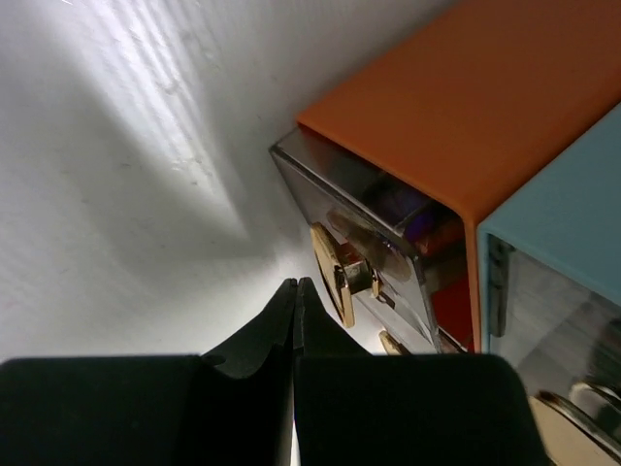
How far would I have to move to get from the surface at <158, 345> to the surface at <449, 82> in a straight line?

approximately 0.136 m

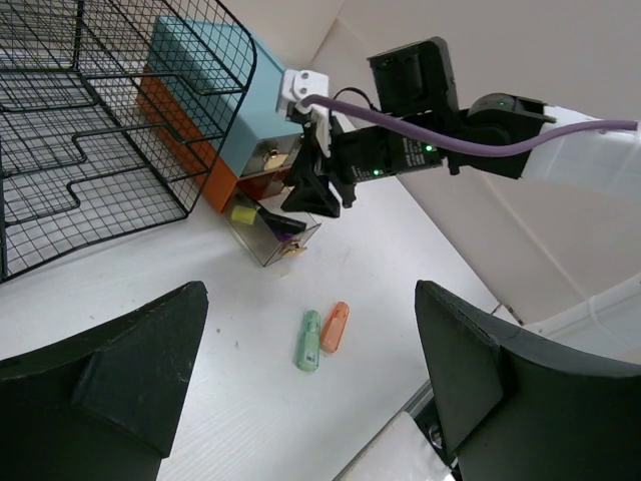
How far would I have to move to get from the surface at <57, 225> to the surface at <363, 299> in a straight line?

approximately 0.414 m

